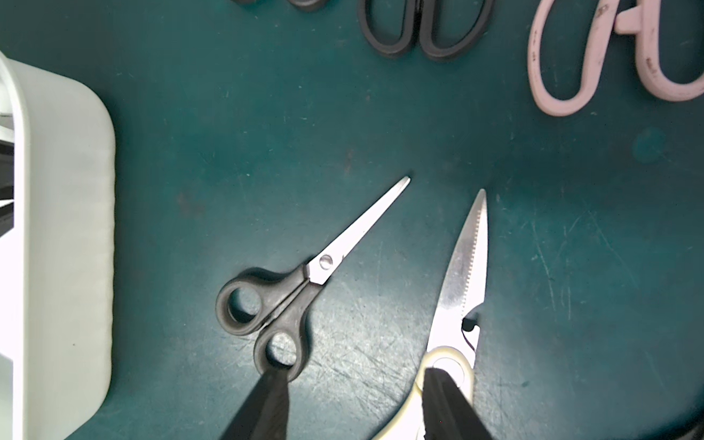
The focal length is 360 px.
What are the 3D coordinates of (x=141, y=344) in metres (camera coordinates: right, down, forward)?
(-0.145, 0.079, 0.245)

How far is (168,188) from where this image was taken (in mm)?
229

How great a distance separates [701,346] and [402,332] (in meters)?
0.132

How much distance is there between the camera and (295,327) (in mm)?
212

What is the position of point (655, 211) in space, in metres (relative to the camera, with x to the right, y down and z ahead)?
(0.138, -0.004, 0.170)

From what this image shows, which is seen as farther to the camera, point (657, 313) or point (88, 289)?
point (88, 289)

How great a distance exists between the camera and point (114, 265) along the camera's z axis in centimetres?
24.5

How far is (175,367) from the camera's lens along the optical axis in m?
0.239

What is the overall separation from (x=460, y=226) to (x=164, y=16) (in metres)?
0.222

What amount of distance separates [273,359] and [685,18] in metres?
0.259

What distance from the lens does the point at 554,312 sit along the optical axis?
0.604ft

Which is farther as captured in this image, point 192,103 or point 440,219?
point 192,103

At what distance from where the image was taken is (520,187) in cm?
18.2

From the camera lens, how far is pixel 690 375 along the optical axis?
0.174 meters

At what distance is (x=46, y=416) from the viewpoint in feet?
0.664

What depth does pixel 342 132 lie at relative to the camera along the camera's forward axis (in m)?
0.201

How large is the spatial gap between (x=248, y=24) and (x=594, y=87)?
0.611 ft

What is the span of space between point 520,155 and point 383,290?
9.6 centimetres

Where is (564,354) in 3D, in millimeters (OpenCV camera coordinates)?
(103, 61, 185)

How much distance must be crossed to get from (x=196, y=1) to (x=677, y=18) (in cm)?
25.3

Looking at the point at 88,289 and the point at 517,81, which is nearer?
the point at 517,81

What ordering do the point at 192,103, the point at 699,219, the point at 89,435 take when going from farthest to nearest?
the point at 89,435 → the point at 192,103 → the point at 699,219

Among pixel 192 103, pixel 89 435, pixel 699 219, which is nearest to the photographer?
pixel 699 219
